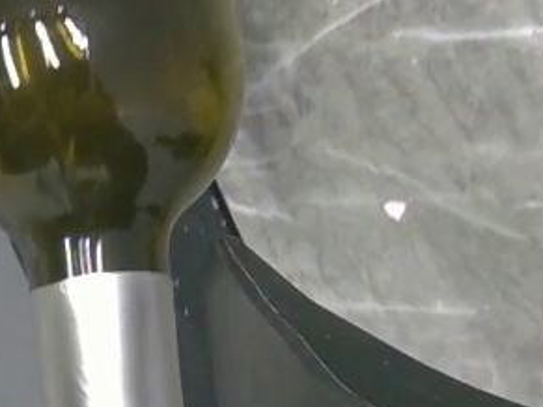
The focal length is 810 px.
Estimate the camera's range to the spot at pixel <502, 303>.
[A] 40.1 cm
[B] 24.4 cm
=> A
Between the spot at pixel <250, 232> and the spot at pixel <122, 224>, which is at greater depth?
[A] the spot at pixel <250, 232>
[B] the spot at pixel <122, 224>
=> A
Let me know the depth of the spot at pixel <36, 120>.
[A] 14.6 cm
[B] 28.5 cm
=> A
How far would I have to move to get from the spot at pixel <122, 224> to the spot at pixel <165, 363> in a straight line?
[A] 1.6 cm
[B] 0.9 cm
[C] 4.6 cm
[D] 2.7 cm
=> D
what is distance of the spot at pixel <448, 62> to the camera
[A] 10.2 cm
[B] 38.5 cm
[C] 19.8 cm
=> B
